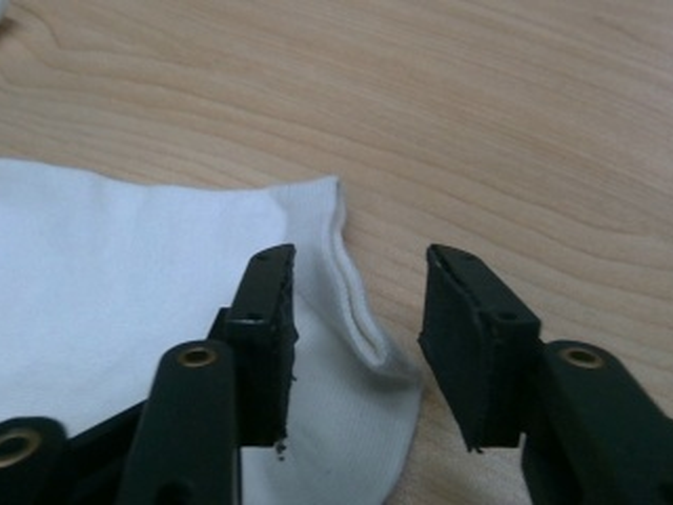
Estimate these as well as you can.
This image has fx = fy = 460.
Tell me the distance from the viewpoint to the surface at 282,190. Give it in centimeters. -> 14.1 centimeters
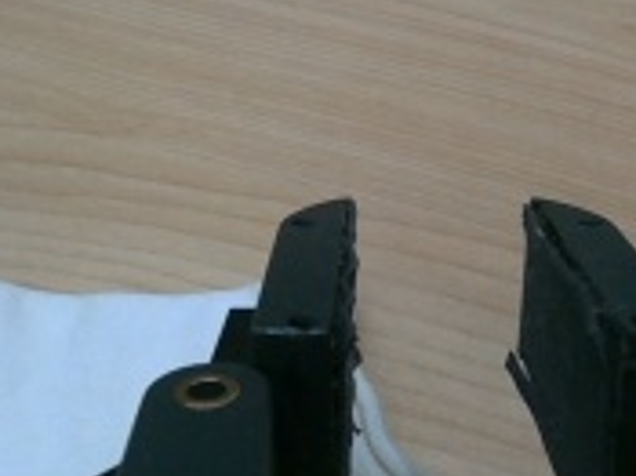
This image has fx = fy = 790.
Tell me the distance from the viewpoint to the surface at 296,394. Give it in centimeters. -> 7.7 centimeters
